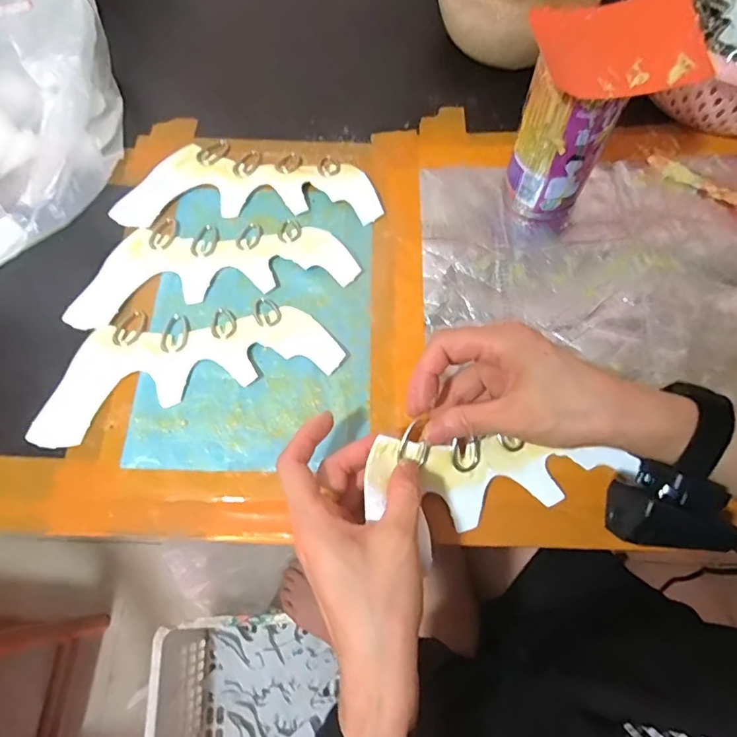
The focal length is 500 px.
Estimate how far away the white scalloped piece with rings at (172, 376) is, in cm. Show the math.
Endpoints: (26, 435), (340, 345)
Real size: about 24.6 cm
Size in the image = sqrt((340 - 26)^2 + (435 - 345)^2) = 327 px
Distance = focal length * real size / size in the image = 500 * 24.6 / 327 = 37.6 cm
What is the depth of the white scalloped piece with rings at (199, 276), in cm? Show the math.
Endpoints: (62, 317), (360, 266)
Real size: about 24.9 cm
Size in the image = sqrt((360 - 62)^2 + (317 - 266)^2) = 302 px
Distance = focal length * real size / size in the image = 500 * 24.9 / 302 = 41.2 cm
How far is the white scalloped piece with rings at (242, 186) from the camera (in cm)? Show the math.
Endpoints: (109, 214), (383, 208)
Real size: about 24.0 cm
Size in the image = sqrt((383 - 109)^2 + (214 - 208)^2) = 274 px
Distance = focal length * real size / size in the image = 500 * 24.0 / 274 = 43.8 cm
